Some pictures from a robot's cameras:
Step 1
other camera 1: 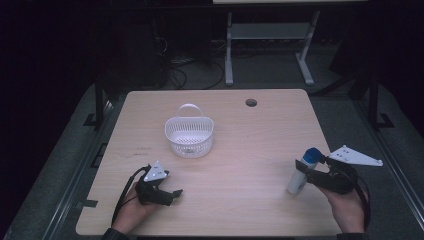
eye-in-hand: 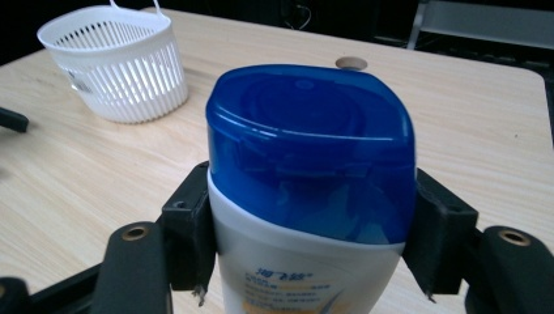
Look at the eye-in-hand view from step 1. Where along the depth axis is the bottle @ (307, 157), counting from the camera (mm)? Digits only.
59
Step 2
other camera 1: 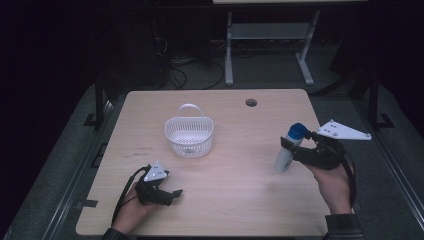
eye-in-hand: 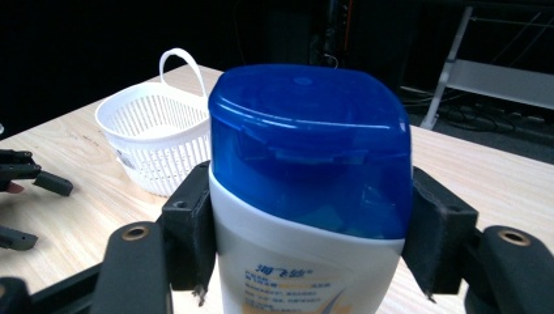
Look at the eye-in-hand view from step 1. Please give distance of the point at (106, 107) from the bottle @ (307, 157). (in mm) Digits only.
362
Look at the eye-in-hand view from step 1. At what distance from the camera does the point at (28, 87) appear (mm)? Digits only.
449
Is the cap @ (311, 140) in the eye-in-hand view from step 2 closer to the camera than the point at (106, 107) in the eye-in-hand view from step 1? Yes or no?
yes
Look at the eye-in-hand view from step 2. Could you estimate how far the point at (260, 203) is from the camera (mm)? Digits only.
64
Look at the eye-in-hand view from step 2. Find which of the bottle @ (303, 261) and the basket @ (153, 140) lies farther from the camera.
basket
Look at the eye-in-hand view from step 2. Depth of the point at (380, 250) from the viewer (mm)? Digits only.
72
